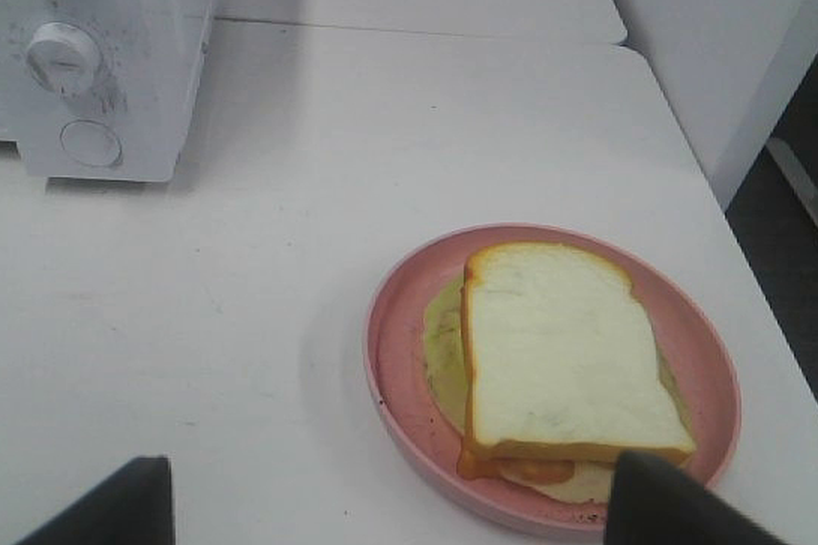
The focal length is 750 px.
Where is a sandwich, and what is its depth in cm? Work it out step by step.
Pixel: (550, 376)
Opposite edges: (491, 247), (597, 500)
Size in pixels = √((597 − 491)² + (500 − 247)²) = 274 px
Actual size ≈ 15.1 cm
Distance from the camera = focal length × actual size ÷ size in pixels = 750 × 15.1 ÷ 274 = 41.3 cm
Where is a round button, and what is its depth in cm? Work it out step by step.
Pixel: (89, 143)
Opposite edges: (62, 143), (119, 143)
Size in pixels = 119 − 62 = 57 px
Actual size ≈ 3.5 cm
Distance from the camera = focal length × actual size ÷ size in pixels = 750 × 3.5 ÷ 57 = 46.1 cm
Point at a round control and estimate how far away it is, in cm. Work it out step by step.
Pixel: (63, 56)
Opposite edges: (48, 89), (79, 28)
Size in pixels = √((79 − 48)² + (89 − 28)²) = 68 px
Actual size ≈ 3.9 cm
Distance from the camera = focal length × actual size ÷ size in pixels = 750 × 3.9 ÷ 68 = 43.0 cm
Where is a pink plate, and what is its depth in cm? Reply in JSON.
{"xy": [697, 356], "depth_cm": 44.0}
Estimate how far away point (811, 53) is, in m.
0.525
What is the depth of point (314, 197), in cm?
53.7
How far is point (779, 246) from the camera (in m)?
1.683
